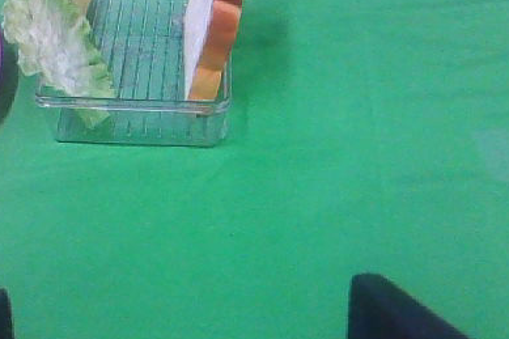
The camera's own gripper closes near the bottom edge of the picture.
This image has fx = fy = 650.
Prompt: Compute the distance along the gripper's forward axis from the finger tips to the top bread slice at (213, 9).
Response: 12.5 inches

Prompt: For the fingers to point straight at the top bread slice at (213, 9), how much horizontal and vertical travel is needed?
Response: 1.3 inches right, 0.4 inches up

